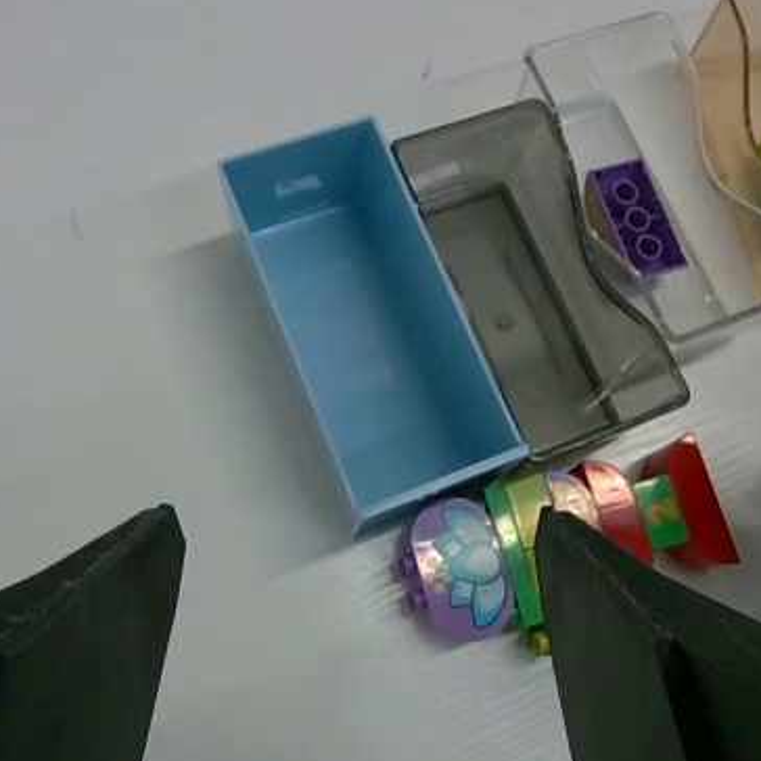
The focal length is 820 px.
pixel of the blue bin - (343, 268)
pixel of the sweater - Not visible.
purple brick pixel - (638, 216)
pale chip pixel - Not in this picture.
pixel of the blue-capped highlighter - Not visible.
